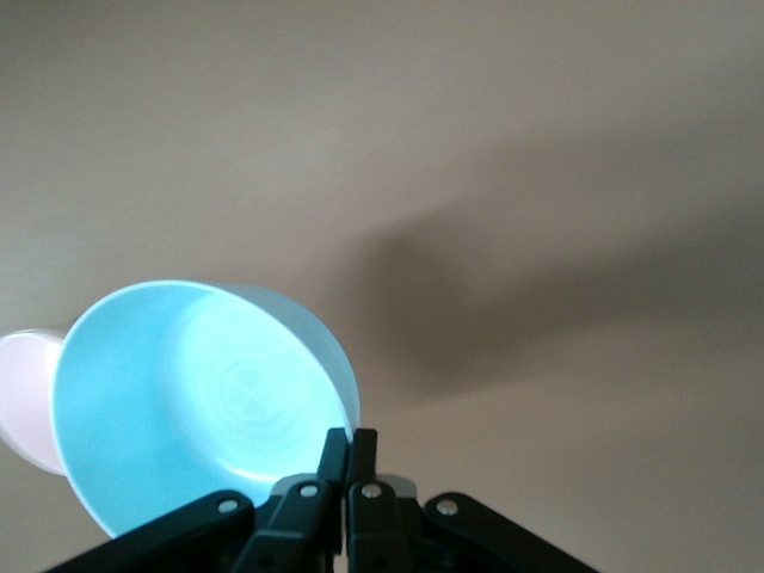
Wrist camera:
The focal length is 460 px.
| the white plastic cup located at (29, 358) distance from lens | 0.340 meters. |
